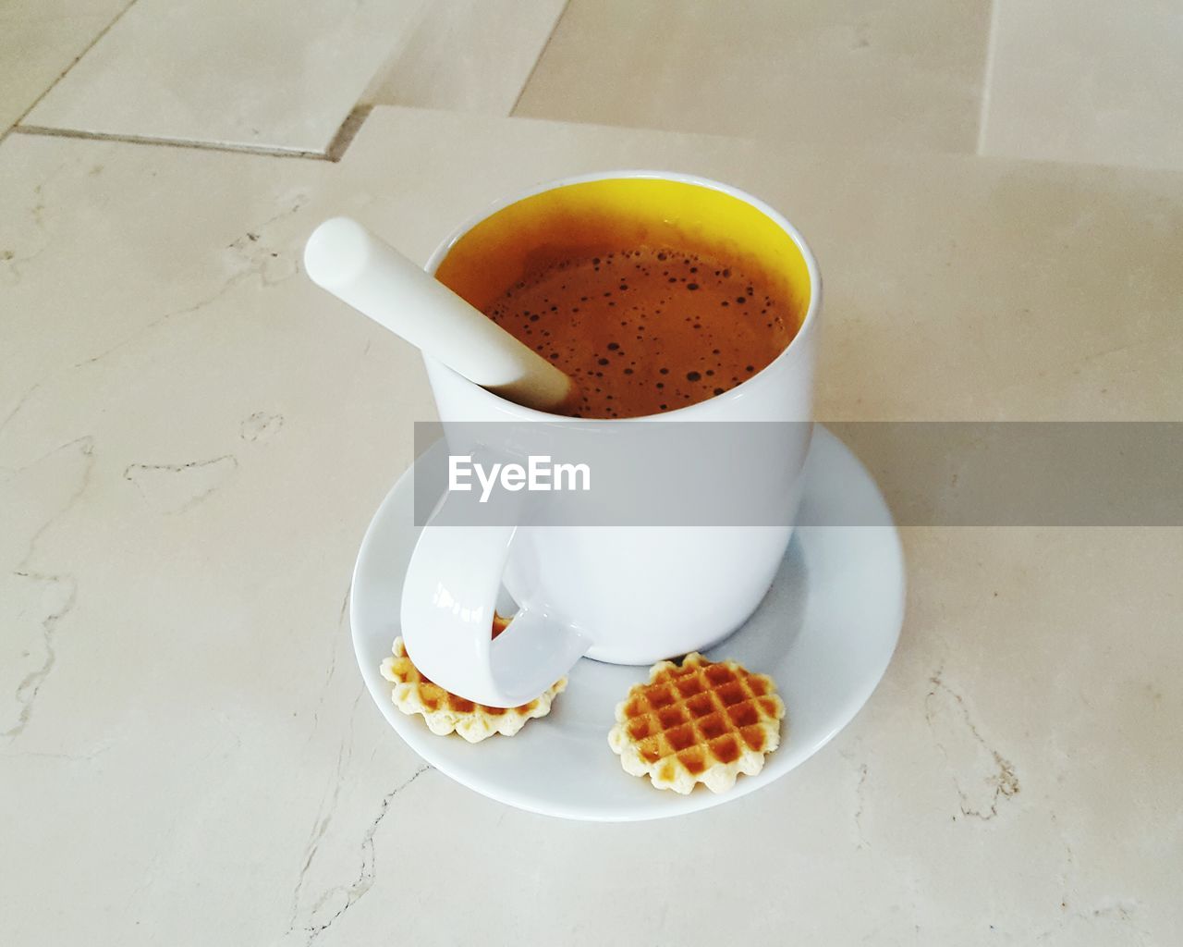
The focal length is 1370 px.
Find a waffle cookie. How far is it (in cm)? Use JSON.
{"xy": [453, 706], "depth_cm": 31.1}
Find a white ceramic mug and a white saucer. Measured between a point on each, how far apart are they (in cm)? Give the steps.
White ceramic mug: pixel (614, 559), depth ≈ 29.4 cm
White saucer: pixel (780, 638), depth ≈ 33.0 cm
Difference in the image plane ≈ 4.6 cm
Depth difference = 33.0 − 29.4 = 3.6 cm
Straight-line distance = √(difference in the image plane² + depth difference²) = √(4.6² + 3.6²) = 5.8 cm
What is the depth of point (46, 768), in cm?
34.0
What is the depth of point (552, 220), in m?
0.331
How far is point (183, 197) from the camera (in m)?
0.495
